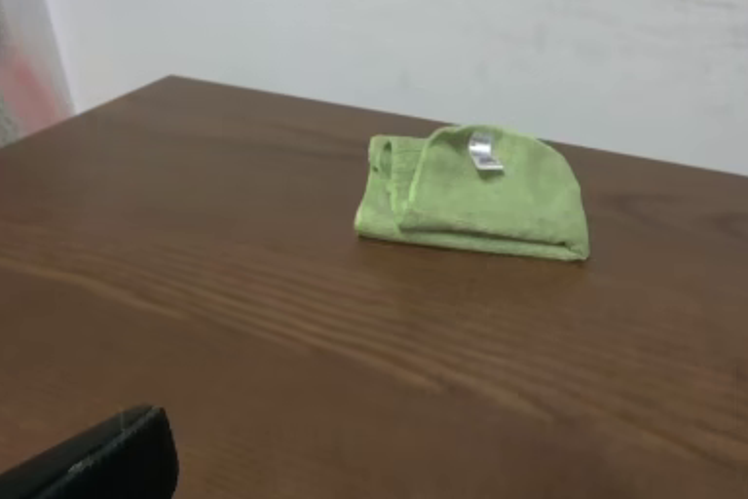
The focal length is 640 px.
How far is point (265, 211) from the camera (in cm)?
49.0
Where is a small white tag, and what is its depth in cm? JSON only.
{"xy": [480, 141], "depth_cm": 50.0}
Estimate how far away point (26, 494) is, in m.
0.065
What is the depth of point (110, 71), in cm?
81.9
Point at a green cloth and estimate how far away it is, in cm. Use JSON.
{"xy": [441, 205], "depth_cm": 45.5}
